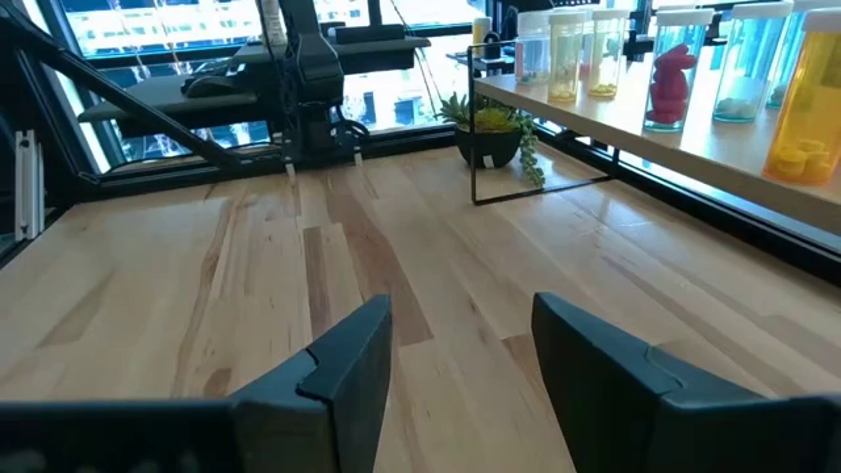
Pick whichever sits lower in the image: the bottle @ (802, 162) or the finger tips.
The finger tips are lower in the image.
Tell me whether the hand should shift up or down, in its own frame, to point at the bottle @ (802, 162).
Shift up.
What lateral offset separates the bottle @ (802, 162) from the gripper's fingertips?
13.8 cm to the right, more or less.
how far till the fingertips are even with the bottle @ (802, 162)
Approximately 7.3 cm.
